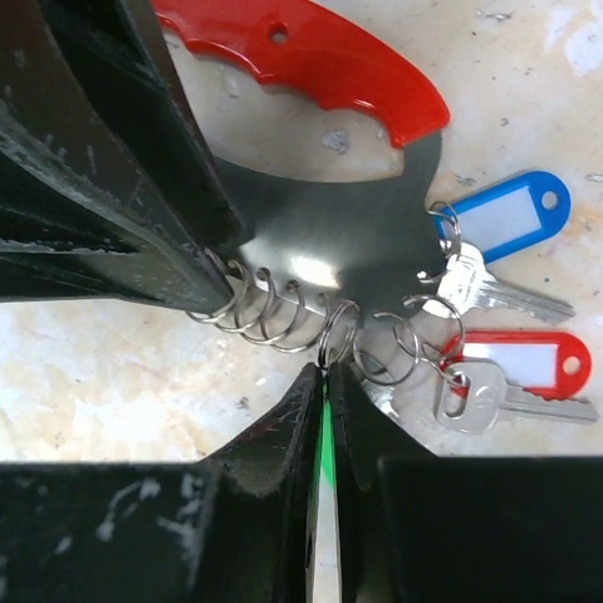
If someone accidentally deleted half the image and the blue tag at (x=506, y=219) survived, which half went, left or right? Answer: left
If someone accidentally deleted half the image and the silver key at (x=493, y=401) vanished, which half went, right or left? Answer: right
